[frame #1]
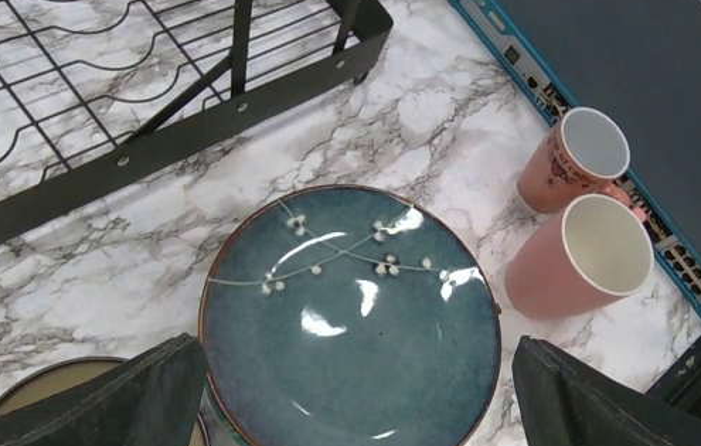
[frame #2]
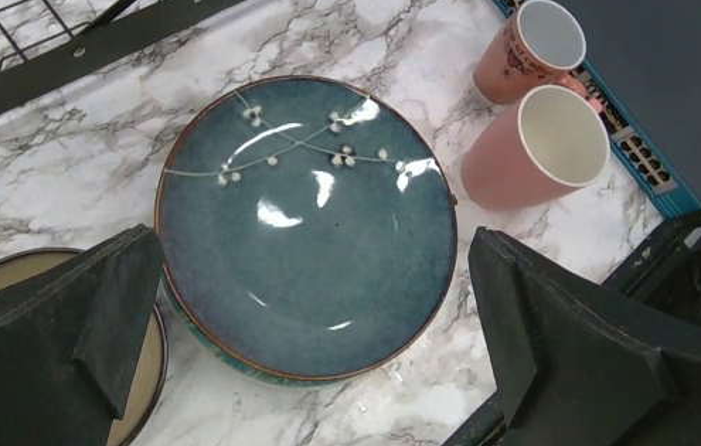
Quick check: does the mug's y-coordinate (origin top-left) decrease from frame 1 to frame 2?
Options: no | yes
yes

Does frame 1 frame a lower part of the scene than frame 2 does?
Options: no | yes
no

